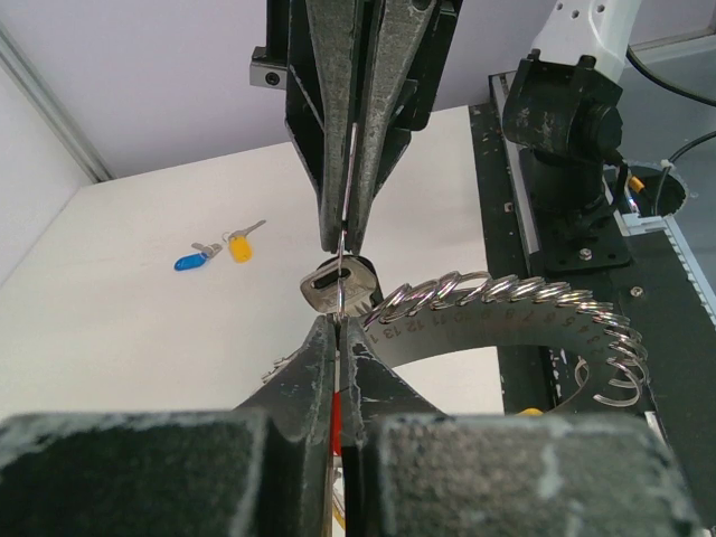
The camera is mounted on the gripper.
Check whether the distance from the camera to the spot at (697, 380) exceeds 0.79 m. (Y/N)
N
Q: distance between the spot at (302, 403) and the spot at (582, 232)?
Roughly 0.429 m
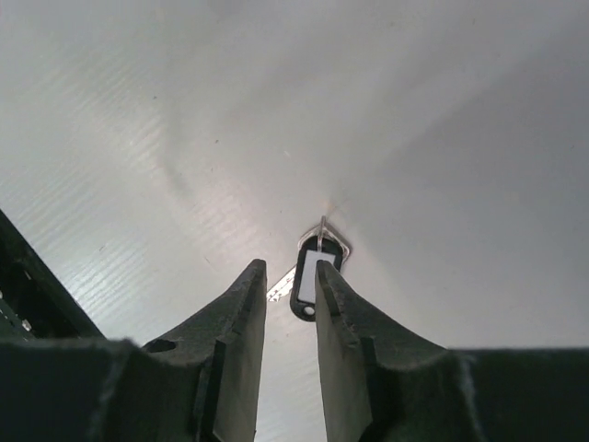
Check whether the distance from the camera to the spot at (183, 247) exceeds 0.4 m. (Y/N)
N
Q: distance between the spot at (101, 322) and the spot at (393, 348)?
Roughly 0.220 m
